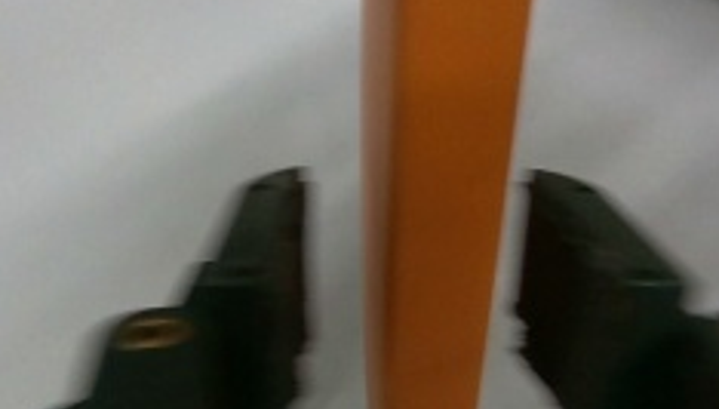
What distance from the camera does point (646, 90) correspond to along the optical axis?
234 mm

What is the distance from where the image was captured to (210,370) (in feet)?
0.231

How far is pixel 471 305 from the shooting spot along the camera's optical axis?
74 mm

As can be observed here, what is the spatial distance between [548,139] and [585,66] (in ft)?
0.131

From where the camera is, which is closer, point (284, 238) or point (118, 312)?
point (284, 238)

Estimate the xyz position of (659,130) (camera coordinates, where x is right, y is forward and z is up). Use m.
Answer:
(0.100, 0.223, 0.025)

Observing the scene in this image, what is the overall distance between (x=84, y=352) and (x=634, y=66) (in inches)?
8.07

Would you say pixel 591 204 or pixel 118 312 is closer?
pixel 591 204

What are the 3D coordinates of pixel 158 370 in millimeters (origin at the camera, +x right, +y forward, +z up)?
(-20, 65, -16)

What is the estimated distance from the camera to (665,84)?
0.774 feet

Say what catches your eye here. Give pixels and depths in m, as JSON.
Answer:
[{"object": "orange phone case", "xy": [450, 189], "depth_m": 0.067}]

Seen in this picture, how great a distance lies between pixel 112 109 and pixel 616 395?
0.202 m

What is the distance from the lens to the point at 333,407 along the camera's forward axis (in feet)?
0.555

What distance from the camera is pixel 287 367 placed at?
8.2 cm

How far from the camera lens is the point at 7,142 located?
22.5 centimetres

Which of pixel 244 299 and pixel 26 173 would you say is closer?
pixel 244 299

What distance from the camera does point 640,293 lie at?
75 mm

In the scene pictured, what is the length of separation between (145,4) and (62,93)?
5.5cm
